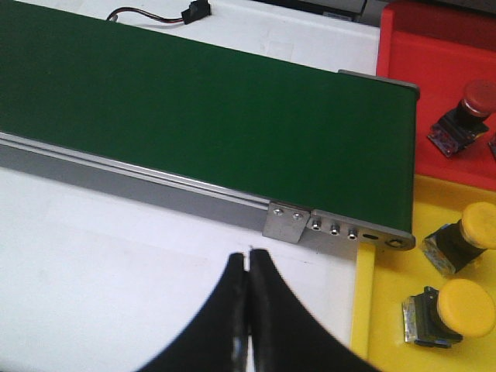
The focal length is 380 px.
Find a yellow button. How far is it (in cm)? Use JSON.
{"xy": [466, 306], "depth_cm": 25.3}
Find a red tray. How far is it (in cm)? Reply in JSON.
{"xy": [438, 48], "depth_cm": 48.8}
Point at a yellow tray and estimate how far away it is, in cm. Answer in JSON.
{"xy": [398, 275], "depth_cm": 33.9}
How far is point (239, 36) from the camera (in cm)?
48.6
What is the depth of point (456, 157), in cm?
40.2
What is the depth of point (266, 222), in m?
0.324
